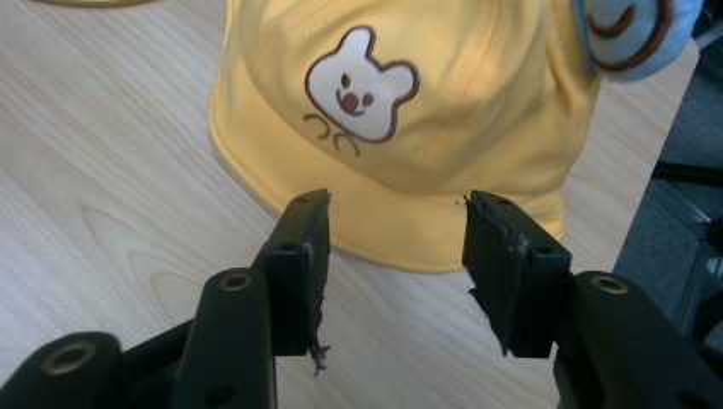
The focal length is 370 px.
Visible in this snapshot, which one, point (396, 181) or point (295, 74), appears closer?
point (295, 74)

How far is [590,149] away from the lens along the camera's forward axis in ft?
0.903

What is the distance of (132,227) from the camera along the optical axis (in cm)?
17.4

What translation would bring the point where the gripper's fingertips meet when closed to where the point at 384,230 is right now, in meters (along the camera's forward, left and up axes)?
(0.082, -0.004, -0.007)

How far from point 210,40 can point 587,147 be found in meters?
0.271

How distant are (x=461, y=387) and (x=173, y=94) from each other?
21.9cm

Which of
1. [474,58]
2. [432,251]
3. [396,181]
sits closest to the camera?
[474,58]

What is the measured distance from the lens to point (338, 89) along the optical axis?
0.149 meters

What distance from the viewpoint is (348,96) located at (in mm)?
148

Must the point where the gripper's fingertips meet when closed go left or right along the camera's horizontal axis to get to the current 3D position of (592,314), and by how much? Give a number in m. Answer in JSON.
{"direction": "right", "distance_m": 0.029}

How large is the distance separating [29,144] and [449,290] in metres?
0.222

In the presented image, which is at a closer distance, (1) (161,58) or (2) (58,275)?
(2) (58,275)

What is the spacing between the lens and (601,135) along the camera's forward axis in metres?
0.284

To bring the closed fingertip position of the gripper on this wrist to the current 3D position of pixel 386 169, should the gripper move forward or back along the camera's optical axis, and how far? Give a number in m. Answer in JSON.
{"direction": "forward", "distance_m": 0.055}

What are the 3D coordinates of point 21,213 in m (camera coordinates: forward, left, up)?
(0.163, 0.150, -0.004)

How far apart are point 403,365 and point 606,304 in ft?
0.458

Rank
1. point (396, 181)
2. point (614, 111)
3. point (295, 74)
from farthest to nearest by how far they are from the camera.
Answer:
point (614, 111) > point (396, 181) > point (295, 74)

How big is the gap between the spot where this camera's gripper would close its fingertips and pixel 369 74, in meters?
0.064

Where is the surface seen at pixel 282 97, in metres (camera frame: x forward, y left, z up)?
(0.164, 0.035, 0.047)

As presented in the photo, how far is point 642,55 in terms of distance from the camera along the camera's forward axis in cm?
11.6

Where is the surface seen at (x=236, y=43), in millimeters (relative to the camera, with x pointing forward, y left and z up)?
(185, 62, 81)

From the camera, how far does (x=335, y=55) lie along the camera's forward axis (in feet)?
0.479

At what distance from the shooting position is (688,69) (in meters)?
0.349

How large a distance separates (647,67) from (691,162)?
1.571m

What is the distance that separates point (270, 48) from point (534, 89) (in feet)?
0.358

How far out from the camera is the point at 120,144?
0.186 m
